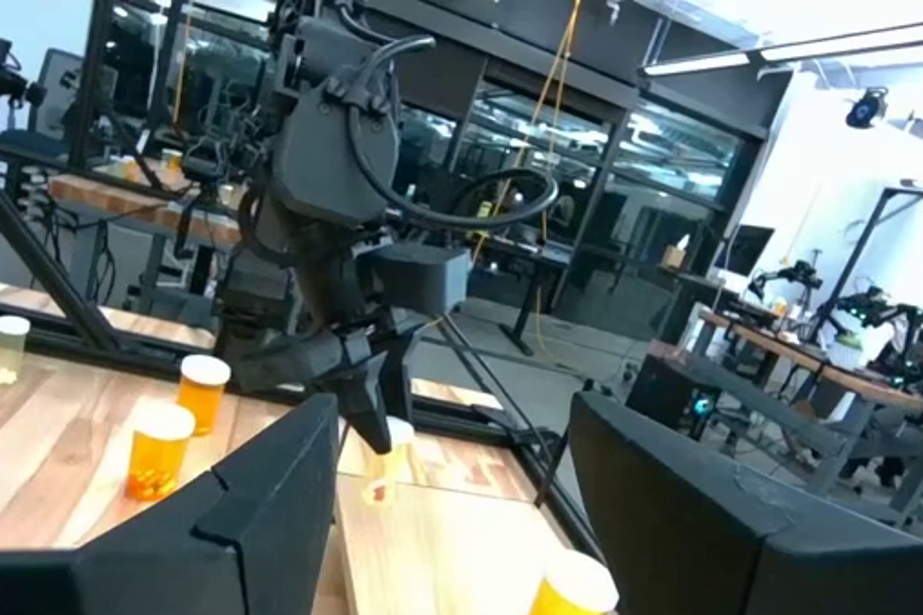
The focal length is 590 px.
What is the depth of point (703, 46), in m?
4.573
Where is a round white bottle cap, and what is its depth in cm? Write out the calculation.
Position in the image: (166, 421)
Edges: (137, 421), (193, 421)
Size in pixels = 193 − 137 = 56 px
True size ≈ 4.1 cm
Depth = focal length × true size / size in pixels = 590 × 4.1 / 56 = 43.2 cm
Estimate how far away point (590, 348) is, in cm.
519.5
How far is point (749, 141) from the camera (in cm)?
482.0
